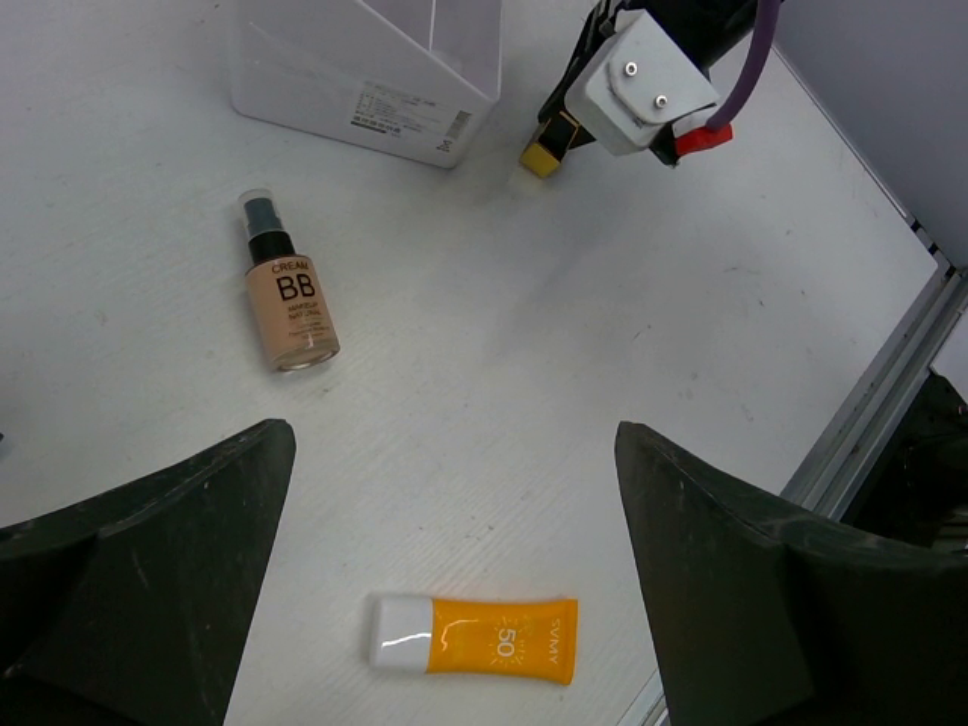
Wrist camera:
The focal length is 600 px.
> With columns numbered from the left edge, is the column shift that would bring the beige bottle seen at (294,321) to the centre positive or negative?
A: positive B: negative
A
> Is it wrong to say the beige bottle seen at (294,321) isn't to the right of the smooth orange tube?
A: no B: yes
A
